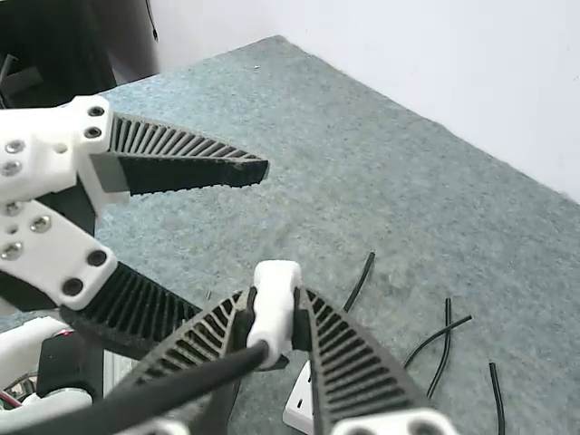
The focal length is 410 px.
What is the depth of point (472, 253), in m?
0.43
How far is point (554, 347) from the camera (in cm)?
36.0
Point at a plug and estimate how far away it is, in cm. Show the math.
Location: (275, 287)
Edges: (254, 312), (293, 316)
Apparent span = √((293 − 254)² + (316 − 312)²) = 39 px
Physical span ≈ 1.1 cm
Distance from the camera = focal length × physical span / apparent span = 410 × 1.1 / 39 = 11.6 cm
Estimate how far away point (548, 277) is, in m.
0.41
